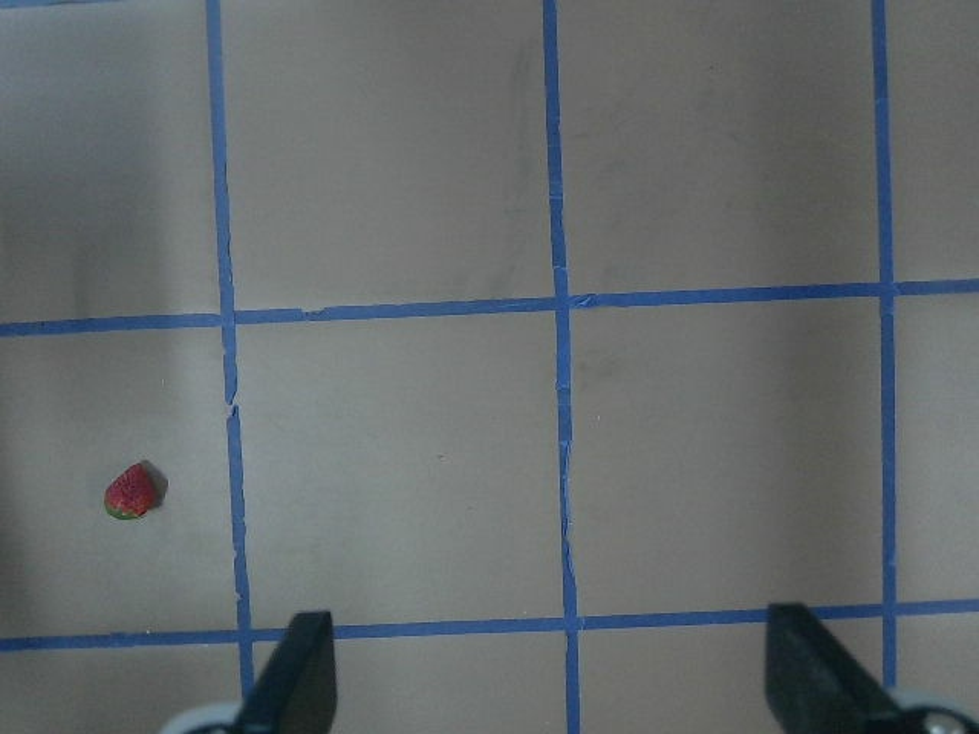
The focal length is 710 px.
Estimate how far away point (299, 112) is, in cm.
51.1
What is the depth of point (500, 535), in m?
0.527
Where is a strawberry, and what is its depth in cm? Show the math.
Location: (130, 496)
Edges: (117, 478), (144, 513)
Apparent size = √((144 - 117)² + (513 - 478)²) = 44 px
Real size ≈ 3.1 cm
Distance = focal length × real size / apparent size = 710 × 3.1 / 44 = 50.0 cm
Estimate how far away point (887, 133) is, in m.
0.510
